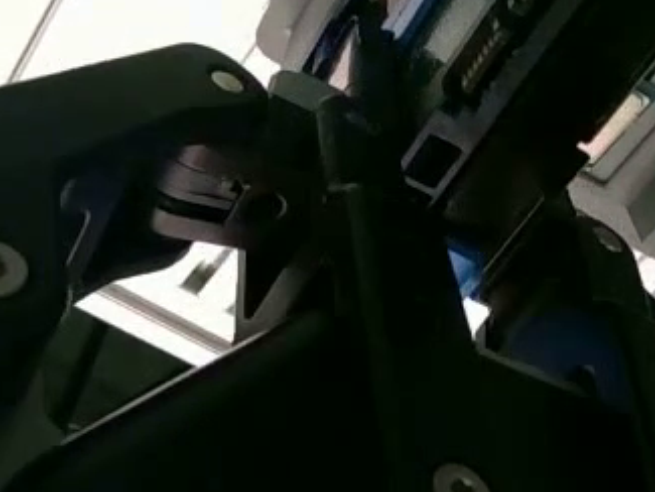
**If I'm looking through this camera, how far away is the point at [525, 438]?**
The depth is 8.6 cm.

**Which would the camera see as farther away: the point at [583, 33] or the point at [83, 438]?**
The point at [583, 33] is deeper.

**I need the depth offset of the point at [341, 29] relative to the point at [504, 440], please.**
Roughly 13.6 cm farther from the camera.

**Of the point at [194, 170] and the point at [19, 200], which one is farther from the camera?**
The point at [194, 170], by depth.

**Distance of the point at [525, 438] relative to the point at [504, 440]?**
roughly 1.1 cm

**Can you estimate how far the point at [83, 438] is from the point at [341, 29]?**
The distance is about 16.3 cm.

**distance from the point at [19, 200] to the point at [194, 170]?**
That's roughly 3.1 cm.

